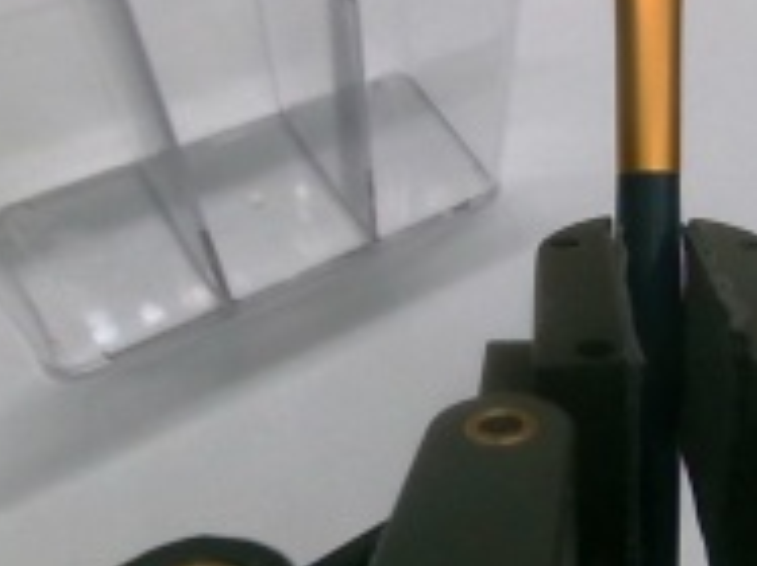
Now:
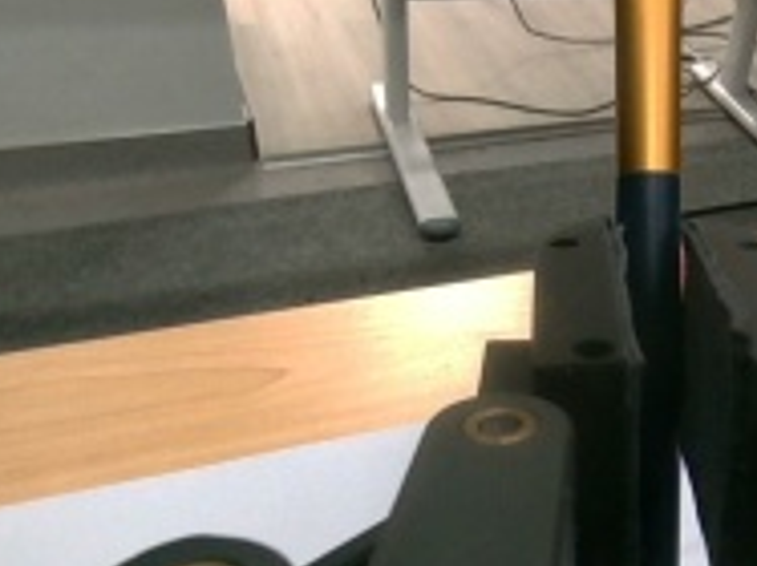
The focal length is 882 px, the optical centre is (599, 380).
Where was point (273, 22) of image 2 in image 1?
out of view
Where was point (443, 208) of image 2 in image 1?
out of view
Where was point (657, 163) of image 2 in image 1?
moved
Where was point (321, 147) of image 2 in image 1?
out of view
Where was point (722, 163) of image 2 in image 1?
out of view
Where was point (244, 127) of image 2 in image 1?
out of view
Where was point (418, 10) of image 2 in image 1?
out of view
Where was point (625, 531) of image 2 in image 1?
on the gripper
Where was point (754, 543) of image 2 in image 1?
on the gripper
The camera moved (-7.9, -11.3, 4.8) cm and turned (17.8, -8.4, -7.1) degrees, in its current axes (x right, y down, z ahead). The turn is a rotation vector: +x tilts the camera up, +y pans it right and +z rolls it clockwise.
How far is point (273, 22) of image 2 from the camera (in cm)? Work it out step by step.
In image 1: out of view, so can't triangulate
Depth by eye: about 204.5 cm
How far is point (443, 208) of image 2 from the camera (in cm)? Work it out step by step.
In image 1: out of view, so can't triangulate
Depth by eye: about 151.9 cm
